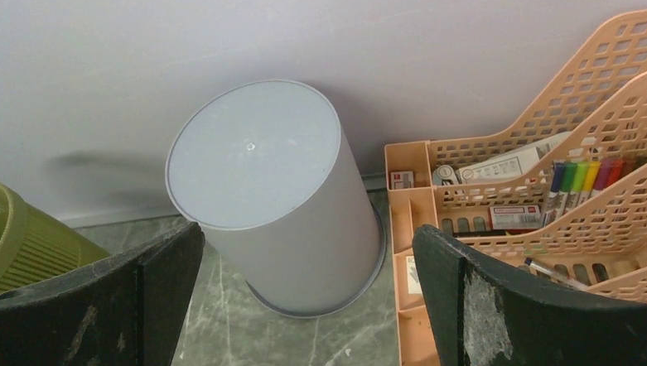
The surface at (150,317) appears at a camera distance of 4.1 inches.
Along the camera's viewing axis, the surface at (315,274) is 17.2 inches out.
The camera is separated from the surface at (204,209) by 13.7 inches.
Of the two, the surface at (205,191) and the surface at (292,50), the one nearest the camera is the surface at (205,191).
